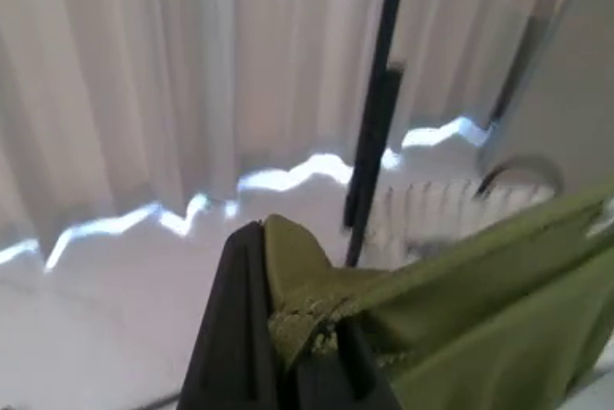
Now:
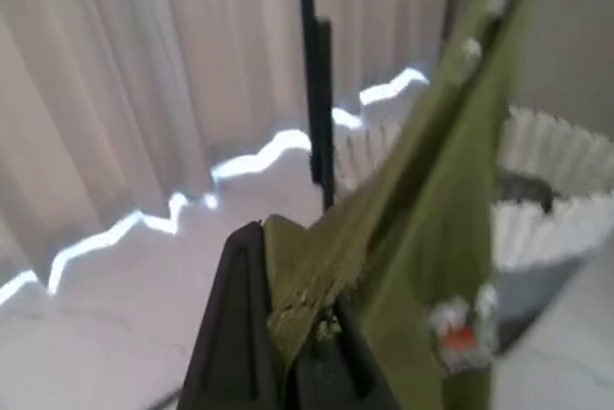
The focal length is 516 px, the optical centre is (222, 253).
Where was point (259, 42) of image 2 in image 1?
[317, 60]
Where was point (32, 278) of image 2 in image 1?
[32, 249]
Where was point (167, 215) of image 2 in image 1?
[183, 214]
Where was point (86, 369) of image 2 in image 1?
[67, 357]
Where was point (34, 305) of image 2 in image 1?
[28, 278]
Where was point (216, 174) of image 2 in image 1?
[242, 183]
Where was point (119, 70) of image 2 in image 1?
[169, 60]
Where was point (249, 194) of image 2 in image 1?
[272, 212]
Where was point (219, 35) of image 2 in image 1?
[278, 45]
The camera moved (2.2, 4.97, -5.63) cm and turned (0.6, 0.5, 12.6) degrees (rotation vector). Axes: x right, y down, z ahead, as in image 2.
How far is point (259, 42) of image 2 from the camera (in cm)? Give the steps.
In image 1: (317, 60)
Lens distortion: small
Without the rotation = (317, 60) rotated by (-0.6, -0.5, -12.6) degrees = (268, 51)
Disparity in x = 268 − 259 = 9 px, too small to triangulate
Estimated depth ≈ 154.1 cm
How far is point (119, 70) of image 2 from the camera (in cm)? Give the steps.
In image 1: (169, 60)
Lens distortion: small
Without the rotation = (169, 60) rotated by (-0.6, -0.5, -12.6) degrees = (125, 82)
Disparity in y = 82 − 70 = 12 px
Pixels from centre = 82 − 253 = -171 px
Depth = (focal length × move down − pixels from centre × move ahead) ÷ disparity = (516 × 4.97 − (-171) × (-5.63)) ÷ 12 = (2564.52 − 962.73) ÷ 12 = 1601.79 ÷ 12 = 133.5 cm
